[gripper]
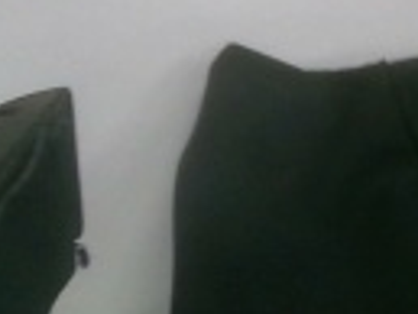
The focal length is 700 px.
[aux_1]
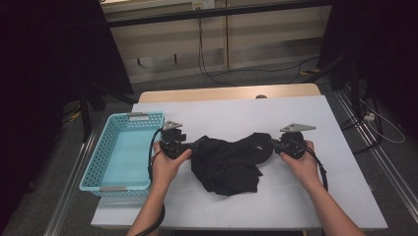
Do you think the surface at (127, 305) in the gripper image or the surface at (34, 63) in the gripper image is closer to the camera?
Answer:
The surface at (127, 305) in the gripper image.
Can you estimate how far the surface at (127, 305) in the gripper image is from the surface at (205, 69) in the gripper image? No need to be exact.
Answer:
68 mm.
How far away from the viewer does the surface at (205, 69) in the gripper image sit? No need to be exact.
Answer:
193 mm.
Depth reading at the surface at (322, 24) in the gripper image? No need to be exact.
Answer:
208 mm.
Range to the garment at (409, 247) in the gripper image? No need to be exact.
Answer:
169 mm.
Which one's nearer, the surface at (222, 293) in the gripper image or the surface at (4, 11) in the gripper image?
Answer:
The surface at (222, 293) in the gripper image.
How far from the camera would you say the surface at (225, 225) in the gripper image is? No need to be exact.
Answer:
167 mm.
